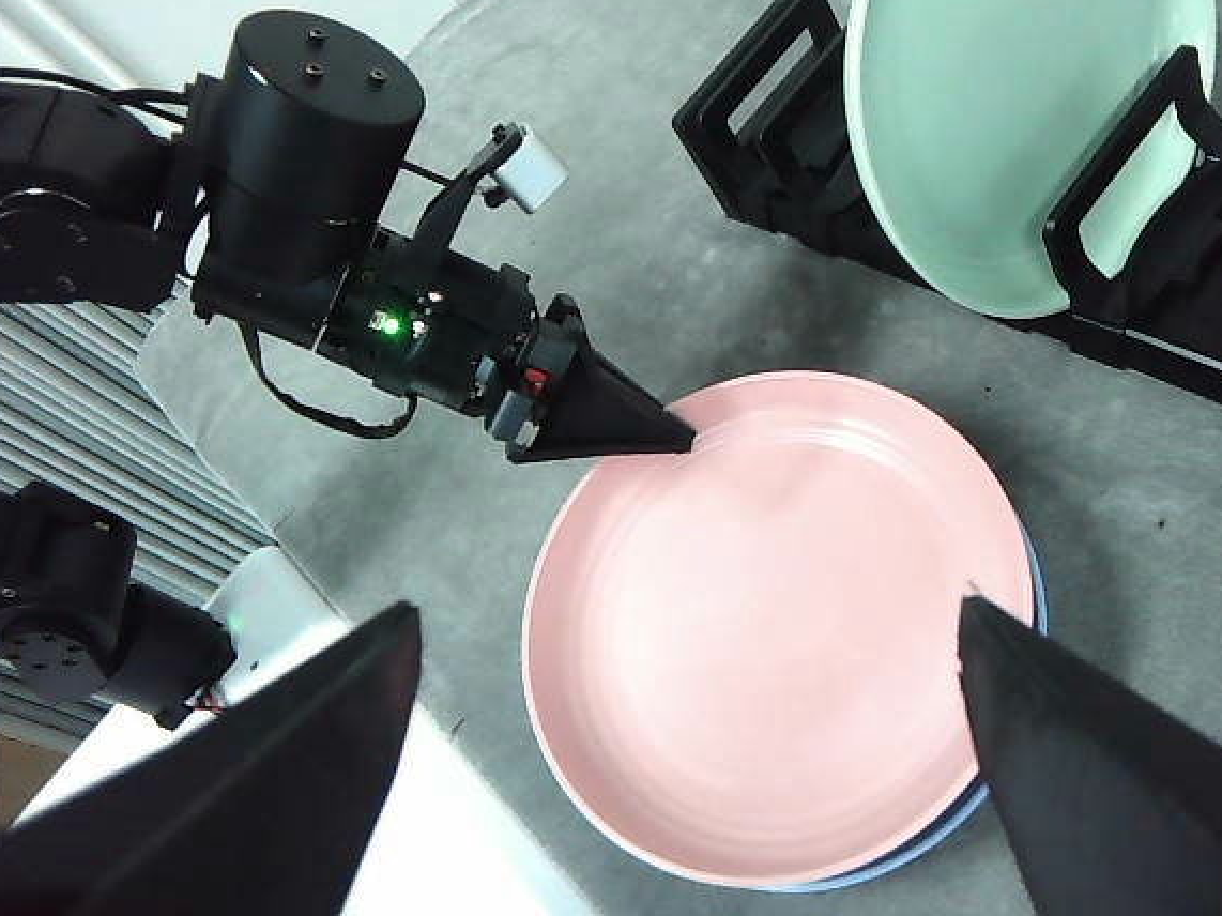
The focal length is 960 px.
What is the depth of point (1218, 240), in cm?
41.6
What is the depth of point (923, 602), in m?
0.390
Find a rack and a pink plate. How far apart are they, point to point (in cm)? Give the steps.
Rack: pixel (1186, 298), depth: about 41.0 cm
Pink plate: pixel (780, 619), depth: about 41.1 cm
Gap in the image plane: about 21.9 cm
Depth gap = 41.1 - 41.0 = 0.1 cm
Total distance = sqrt(gap in the image plane^2 + depth gap^2) = sqrt(21.9^2 + 0.1^2) = 21.9 cm
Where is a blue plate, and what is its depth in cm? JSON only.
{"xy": [908, 852], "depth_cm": 33.5}
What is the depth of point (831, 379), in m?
0.423
